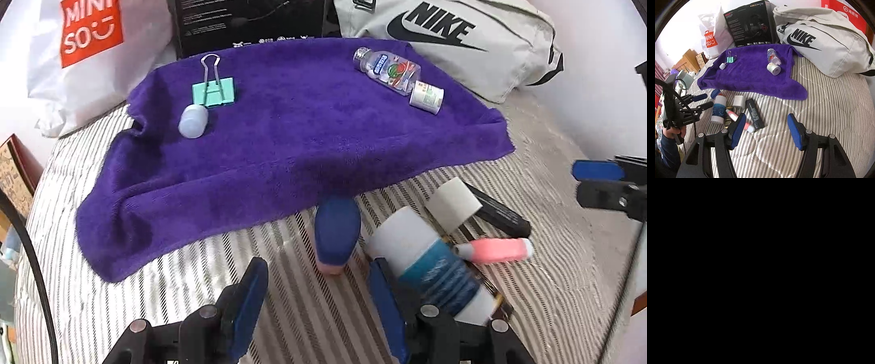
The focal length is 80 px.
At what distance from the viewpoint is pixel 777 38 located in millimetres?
364

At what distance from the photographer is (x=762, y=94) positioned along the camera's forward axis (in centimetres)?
22.4

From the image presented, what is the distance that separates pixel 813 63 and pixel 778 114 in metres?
0.199

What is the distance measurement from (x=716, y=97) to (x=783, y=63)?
0.780 feet

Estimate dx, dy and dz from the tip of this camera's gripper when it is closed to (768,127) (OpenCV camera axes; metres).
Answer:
(0.003, 0.039, 0.046)

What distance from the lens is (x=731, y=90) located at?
24.9 centimetres

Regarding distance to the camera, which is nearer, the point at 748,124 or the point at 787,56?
the point at 748,124

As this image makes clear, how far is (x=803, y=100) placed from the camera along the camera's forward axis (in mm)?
192

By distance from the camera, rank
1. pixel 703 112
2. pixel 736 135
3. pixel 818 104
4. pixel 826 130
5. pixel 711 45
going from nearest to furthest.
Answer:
pixel 736 135 → pixel 826 130 → pixel 818 104 → pixel 703 112 → pixel 711 45

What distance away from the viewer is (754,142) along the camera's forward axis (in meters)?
0.161

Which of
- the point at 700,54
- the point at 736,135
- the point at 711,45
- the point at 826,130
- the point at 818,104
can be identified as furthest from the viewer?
the point at 700,54

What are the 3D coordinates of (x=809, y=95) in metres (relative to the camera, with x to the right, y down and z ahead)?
(0.110, 0.005, 0.198)

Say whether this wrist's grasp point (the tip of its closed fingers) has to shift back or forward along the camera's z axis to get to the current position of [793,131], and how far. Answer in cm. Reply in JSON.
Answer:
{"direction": "back", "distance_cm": 4.4}

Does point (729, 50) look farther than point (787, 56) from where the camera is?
Yes

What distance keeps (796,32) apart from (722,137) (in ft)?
1.048

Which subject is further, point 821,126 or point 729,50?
point 729,50

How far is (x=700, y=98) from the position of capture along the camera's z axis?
0.693 feet

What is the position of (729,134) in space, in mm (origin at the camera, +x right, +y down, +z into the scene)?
(-37, 40, 70)

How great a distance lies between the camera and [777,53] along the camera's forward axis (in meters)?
0.298

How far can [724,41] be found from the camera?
1.130 feet

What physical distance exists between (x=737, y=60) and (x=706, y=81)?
0.158 metres

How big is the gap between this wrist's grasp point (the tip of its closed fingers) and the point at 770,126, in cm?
6.0

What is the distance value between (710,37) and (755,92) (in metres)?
0.378

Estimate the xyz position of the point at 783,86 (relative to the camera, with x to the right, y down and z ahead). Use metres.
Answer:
(0.036, -0.014, 0.179)

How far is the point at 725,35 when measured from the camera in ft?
1.059

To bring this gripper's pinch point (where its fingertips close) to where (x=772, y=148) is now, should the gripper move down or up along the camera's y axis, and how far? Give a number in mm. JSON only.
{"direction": "down", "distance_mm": 77}

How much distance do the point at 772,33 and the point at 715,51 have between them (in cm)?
31.9
